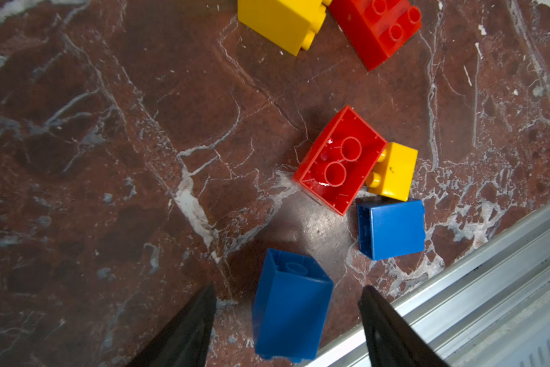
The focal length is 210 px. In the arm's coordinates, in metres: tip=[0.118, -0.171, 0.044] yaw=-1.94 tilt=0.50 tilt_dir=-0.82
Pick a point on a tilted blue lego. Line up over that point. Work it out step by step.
Tilted blue lego: pixel (290, 306)
Where the gripper would land: (281, 289)
Error right in the picture ≈ 0.005 m
Error up in the picture ≈ -0.009 m
Picture right, in the arm's axes = (cos(yaw), sin(yaw)) = (cos(-1.94), sin(-1.94)) = (-0.361, -0.933)
Picture up, in the arm's axes = (-sin(yaw), cos(yaw)) = (0.933, -0.361)
Move = error right · picture right + error up · picture up = 0.005 · (-0.361, -0.933) + (-0.009) · (0.933, -0.361) = (-0.010, -0.001) m
New position = tip + move = (0.118, -0.171) + (-0.010, -0.001) = (0.108, -0.172) m
Length of the move = √((-0.010)² + (-0.001)²) = 0.010 m
Lined up to begin with (within 0.02 m)? 0.010 < 0.02, so yes
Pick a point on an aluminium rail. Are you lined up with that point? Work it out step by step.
Aluminium rail: pixel (476, 284)
Where the gripper would land: (281, 289)
Error right in the picture ≈ 0.165 m
Error up in the picture ≈ -0.033 m (measured parallel to the ground, though from here the point appears above the landing spot)
Picture right, in the arm's axes = (cos(yaw), sin(yaw)) = (cos(-1.94), sin(-1.94)) = (-0.361, -0.933)
Picture up, in the arm's axes = (-sin(yaw), cos(yaw)) = (0.933, -0.361)
Move = error right · picture right + error up · picture up = 0.165 · (-0.361, -0.933) + (-0.033) · (0.933, -0.361) = (-0.090, -0.142) m
New position = tip + move = (0.118, -0.171) + (-0.090, -0.142) = (0.028, -0.313) m
Length of the move = √((-0.090)² + (-0.142)²) = 0.168 m
Lined up (within 0.02 m)? 0.168 ≥ 0.02, so no
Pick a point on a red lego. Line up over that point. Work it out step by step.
Red lego: pixel (339, 160)
Where the gripper would land: (281, 289)
Error right in the picture ≈ 0.036 m
Error up in the picture ≈ 0.059 m
Picture right, in the arm's axes = (cos(yaw), sin(yaw)) = (cos(-1.94), sin(-1.94)) = (-0.361, -0.933)
Picture up, in the arm's axes = (-sin(yaw), cos(yaw)) = (0.933, -0.361)
Move = error right · picture right + error up · picture up = 0.036 · (-0.361, -0.933) + 0.059 · (0.933, -0.361) = (0.042, -0.055) m
New position = tip + move = (0.118, -0.171) + (0.042, -0.055) = (0.160, -0.226) m
Length of the move = √(0.042² + (-0.055)²) = 0.069 m
Lined up to begin with (within 0.02 m)? 0.069 ≥ 0.02, so no
